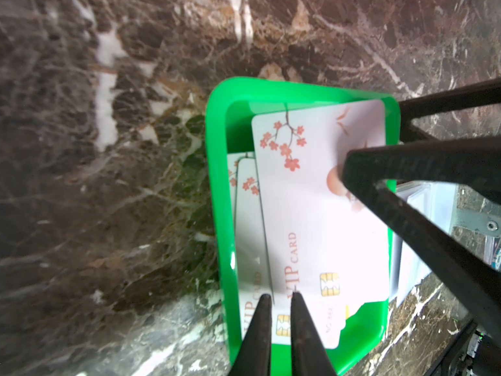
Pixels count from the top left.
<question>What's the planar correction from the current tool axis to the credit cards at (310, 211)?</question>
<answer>Right by 0.014 meters, up by 0.035 meters.</answer>
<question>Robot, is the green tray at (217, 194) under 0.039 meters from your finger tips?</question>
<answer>No.</answer>
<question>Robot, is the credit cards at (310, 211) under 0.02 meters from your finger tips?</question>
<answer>No.</answer>
